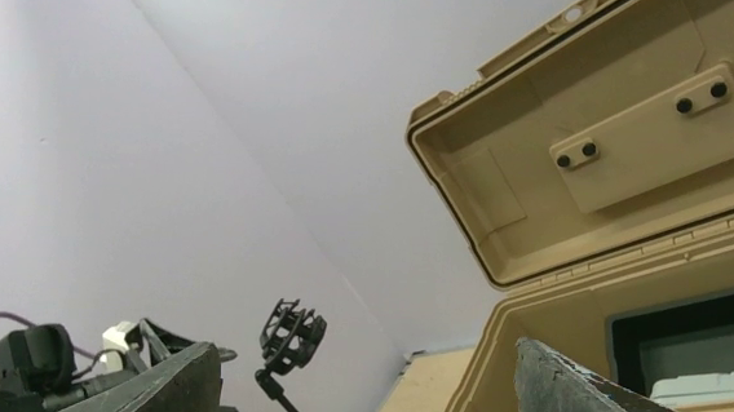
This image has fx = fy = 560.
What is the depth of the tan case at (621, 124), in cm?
52.8
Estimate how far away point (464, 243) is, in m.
0.905
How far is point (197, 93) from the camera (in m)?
1.014
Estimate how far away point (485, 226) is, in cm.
68.5
